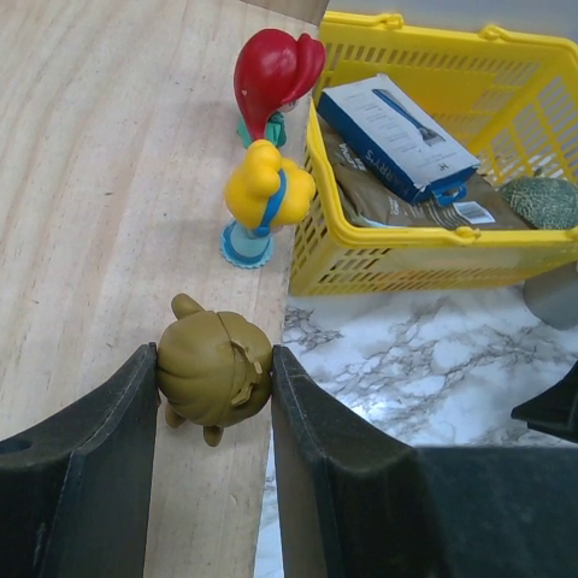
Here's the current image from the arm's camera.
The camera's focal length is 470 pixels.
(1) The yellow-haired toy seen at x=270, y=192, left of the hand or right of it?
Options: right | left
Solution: right
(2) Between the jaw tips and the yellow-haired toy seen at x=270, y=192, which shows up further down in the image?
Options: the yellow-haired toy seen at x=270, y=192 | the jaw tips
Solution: the jaw tips
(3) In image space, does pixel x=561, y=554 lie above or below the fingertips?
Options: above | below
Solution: below
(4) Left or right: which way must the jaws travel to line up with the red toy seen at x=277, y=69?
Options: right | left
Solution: right
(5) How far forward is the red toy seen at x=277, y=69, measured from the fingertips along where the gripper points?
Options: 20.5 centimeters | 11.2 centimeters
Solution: 11.2 centimeters
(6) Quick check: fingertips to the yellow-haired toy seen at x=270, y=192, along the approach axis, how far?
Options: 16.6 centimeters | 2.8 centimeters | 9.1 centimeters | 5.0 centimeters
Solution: 5.0 centimeters
